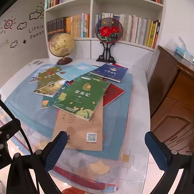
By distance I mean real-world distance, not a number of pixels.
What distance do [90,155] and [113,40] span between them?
66.5 centimetres

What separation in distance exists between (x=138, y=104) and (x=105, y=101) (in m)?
0.149

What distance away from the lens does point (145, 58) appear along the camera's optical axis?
57.1 cm

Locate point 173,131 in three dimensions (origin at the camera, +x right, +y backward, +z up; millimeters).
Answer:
(530, -448, -229)

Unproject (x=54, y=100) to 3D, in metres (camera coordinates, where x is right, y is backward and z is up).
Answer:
(-0.189, -0.374, -0.014)

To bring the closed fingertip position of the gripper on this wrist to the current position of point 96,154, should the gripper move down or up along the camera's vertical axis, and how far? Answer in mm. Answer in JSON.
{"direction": "down", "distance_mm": 115}

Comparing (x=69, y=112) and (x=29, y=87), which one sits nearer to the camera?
(x=69, y=112)

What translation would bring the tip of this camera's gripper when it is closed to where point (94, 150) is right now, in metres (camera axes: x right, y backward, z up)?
(-0.024, -0.107, -0.102)

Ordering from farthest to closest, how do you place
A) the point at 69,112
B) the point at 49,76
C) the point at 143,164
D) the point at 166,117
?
the point at 49,76, the point at 166,117, the point at 69,112, the point at 143,164

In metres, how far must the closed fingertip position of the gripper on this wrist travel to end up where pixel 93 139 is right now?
0.152

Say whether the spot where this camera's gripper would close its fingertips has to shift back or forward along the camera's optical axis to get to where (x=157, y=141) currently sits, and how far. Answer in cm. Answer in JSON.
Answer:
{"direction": "back", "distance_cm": 5.5}

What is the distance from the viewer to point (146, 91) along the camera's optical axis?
0.444 m

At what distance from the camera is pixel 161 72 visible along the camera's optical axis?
41.4 centimetres

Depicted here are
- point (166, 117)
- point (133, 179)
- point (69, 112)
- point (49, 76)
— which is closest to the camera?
point (133, 179)

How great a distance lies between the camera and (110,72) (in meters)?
0.530

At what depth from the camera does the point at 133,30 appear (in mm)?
501

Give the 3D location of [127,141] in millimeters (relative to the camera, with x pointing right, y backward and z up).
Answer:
(96, -260, -141)

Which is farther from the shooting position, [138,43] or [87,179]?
[138,43]

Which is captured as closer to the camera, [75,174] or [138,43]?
[75,174]

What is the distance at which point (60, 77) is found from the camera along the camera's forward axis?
49.2 cm

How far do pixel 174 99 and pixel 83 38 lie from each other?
0.737 m

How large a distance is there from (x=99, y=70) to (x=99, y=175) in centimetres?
52.0

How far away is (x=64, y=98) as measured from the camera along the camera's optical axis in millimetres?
356

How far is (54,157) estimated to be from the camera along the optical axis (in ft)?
0.220

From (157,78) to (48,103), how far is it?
61.9cm

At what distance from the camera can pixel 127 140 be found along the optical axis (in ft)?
0.856

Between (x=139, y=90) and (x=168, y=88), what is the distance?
0.512 ft
